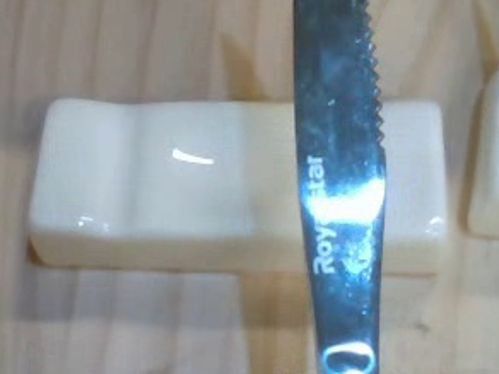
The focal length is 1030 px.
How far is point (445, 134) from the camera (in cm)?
28.0
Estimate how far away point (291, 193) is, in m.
0.257
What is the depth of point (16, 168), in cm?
29.0
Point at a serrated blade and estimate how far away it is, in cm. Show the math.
Pixel: (337, 96)
Edge pixels: (300, 182), (383, 177)
Apparent size = sqrt((383 - 300)^2 + (182 - 177)^2) = 83 px
Actual size: about 1.4 cm
Depth = focal length * actual size / apparent size = 1030 * 1.4 / 83 = 17.4 cm
